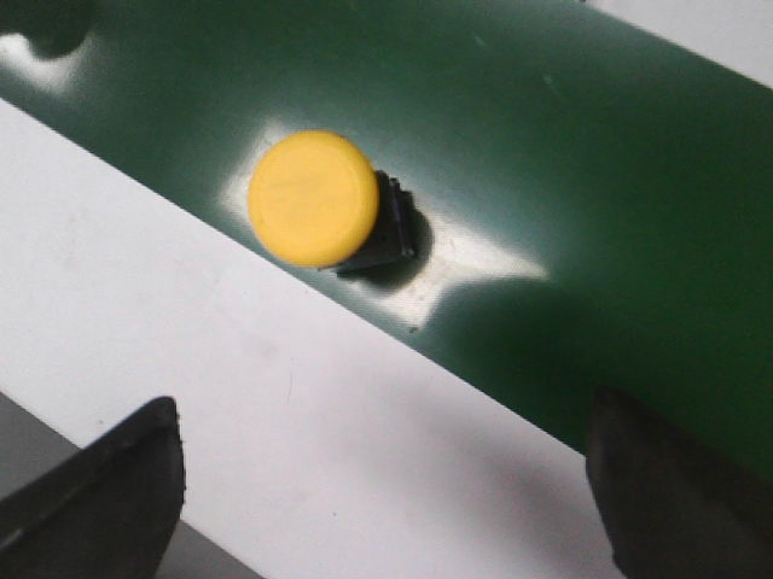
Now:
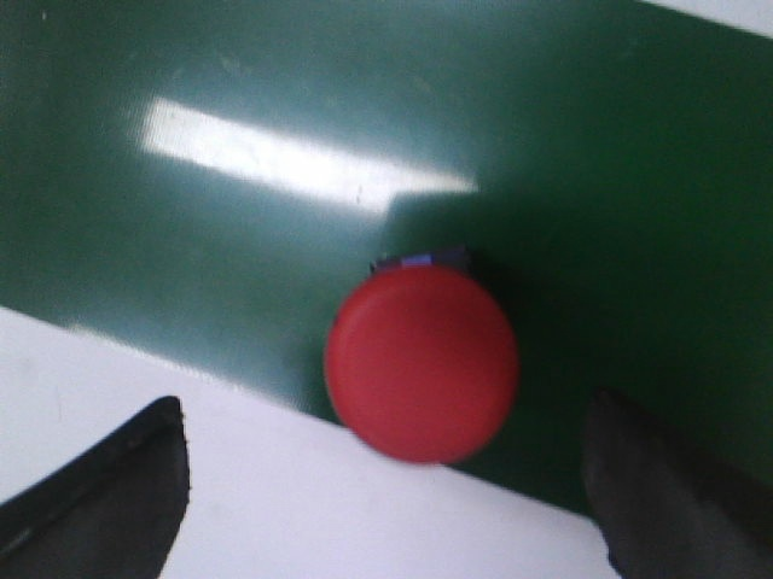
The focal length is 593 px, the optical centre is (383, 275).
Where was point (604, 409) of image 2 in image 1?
on the gripper
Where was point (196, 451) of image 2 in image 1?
[405, 459]
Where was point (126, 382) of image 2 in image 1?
[357, 381]
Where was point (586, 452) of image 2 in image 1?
on the gripper
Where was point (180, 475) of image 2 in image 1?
on the gripper
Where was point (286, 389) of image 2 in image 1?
[571, 424]
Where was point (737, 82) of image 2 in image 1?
out of view
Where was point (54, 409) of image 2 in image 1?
[288, 389]
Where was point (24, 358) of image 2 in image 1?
[274, 339]
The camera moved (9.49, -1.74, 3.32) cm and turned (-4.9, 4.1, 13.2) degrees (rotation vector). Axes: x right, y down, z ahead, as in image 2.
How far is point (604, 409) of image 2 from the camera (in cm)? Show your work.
Match in image 1: it moves with the camera, so can't triangulate
Depth ≈ 10.6 cm
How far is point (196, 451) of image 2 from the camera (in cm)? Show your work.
Match in image 1: (405, 459)
Lens distortion: small
Corrected for the turn = (405, 459) rotated by (4.9, -4.1, -13.2) degrees = (398, 400)
Disparity in x = 398 - 196 = 202 px
Pixels from centre = 398 - 383 = 15 px
Depth = (focal length * move right - pixels from centre * move ahead) / disparity = (593 * 9.49 - 15 * 3.32) / 202 = (5627.57 - 49.8) / 202 = 5577.77 / 202 = 27.6 cm
